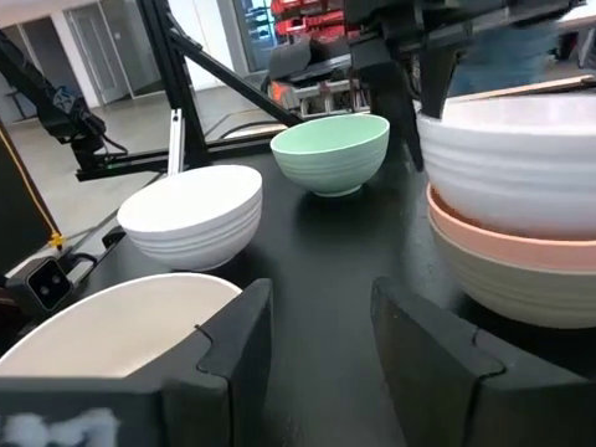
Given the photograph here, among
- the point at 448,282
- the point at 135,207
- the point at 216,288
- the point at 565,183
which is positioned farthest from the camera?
the point at 135,207

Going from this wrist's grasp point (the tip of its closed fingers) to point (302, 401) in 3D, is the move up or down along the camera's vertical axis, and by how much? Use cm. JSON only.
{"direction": "down", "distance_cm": 9.7}

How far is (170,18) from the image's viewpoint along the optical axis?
66.0 cm

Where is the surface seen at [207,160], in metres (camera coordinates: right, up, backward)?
(-0.175, 0.121, -0.775)

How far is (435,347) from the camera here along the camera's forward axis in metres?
0.07

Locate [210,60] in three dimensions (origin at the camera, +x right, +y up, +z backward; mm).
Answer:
(-151, 281, -687)

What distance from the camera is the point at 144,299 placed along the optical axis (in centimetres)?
29.9

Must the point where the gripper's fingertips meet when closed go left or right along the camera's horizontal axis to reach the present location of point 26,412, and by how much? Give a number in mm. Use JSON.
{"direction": "left", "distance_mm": 30}

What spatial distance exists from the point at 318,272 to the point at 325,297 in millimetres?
38

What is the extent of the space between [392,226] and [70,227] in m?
2.97

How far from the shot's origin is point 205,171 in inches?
18.65

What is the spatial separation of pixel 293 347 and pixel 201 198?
233 mm

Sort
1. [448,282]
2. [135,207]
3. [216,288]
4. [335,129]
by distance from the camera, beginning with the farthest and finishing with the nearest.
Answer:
[335,129], [135,207], [448,282], [216,288]

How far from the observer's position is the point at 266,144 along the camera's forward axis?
0.76 metres

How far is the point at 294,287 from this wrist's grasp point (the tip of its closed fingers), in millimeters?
266

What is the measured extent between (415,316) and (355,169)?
401mm

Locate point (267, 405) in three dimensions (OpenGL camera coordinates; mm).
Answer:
(-20, -120, -264)

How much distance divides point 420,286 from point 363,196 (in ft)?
0.63

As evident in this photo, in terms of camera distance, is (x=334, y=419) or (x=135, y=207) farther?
(x=135, y=207)

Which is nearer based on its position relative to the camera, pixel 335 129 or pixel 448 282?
pixel 448 282

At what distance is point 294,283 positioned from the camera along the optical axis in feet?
1.23

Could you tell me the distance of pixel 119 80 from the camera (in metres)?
5.18

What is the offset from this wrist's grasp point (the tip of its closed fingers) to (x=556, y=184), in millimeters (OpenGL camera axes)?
(111, 37, -77)

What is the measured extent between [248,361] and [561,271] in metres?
0.19

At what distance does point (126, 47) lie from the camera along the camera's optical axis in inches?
197.89

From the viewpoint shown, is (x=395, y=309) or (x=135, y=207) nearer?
(x=395, y=309)

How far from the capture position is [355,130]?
0.56 metres
